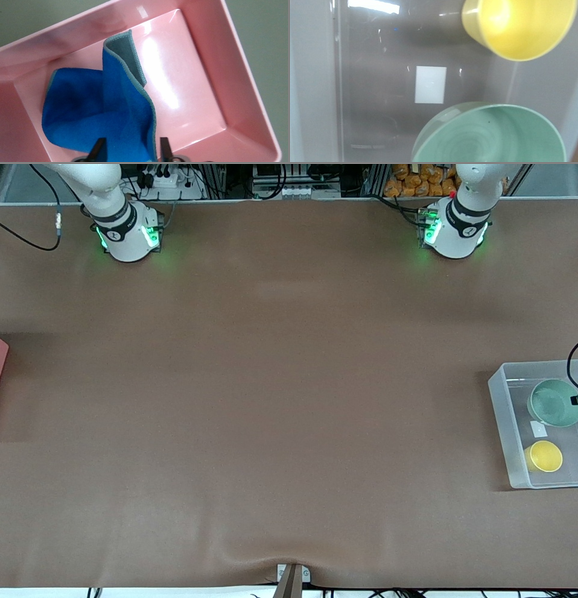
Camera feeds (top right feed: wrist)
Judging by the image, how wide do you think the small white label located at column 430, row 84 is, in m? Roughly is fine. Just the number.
0.04

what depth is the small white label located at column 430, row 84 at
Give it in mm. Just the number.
261

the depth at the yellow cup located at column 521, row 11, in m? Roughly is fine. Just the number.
0.22

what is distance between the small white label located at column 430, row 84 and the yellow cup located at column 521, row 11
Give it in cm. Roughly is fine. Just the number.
12

